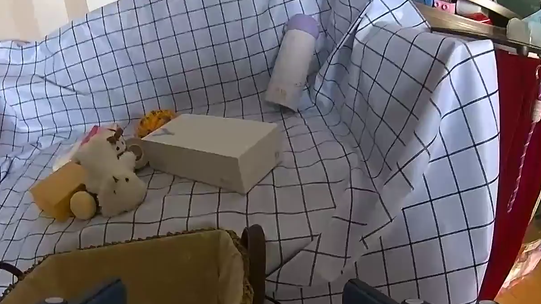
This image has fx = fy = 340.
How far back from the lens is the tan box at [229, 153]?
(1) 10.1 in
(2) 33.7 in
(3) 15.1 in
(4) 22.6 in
3
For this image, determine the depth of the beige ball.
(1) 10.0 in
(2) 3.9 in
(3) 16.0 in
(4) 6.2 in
3
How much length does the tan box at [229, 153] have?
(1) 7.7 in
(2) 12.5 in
1
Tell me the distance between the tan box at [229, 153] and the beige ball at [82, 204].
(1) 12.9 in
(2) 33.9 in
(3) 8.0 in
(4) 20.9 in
3
